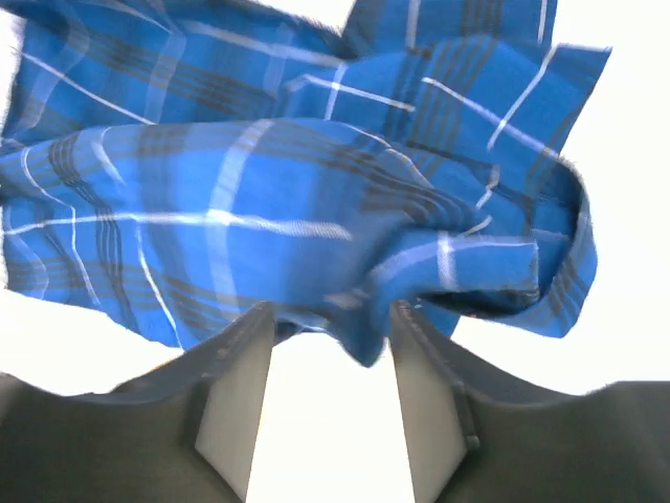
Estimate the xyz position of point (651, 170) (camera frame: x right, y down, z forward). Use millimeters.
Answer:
(245, -66, 314)

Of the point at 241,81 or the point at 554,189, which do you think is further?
the point at 241,81

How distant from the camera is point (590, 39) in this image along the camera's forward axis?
1.021ft

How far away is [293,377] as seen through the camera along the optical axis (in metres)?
0.422

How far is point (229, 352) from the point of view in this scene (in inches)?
3.71

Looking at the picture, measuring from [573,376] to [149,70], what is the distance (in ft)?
1.613

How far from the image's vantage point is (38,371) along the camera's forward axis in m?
0.527

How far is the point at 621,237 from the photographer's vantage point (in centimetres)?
32.4

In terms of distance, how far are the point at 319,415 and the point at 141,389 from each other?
1.230ft

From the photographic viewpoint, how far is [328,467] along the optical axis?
1.382 ft

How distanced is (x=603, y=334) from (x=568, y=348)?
29 mm

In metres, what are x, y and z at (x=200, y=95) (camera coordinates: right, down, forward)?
(-0.130, -0.154, 0.394)

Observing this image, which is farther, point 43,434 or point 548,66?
point 548,66

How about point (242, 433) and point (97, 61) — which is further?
point (97, 61)

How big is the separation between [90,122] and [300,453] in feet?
1.346

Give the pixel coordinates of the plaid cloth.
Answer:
(262, 199)

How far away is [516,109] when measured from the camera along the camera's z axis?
0.971 feet

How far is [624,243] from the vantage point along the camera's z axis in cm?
32.4
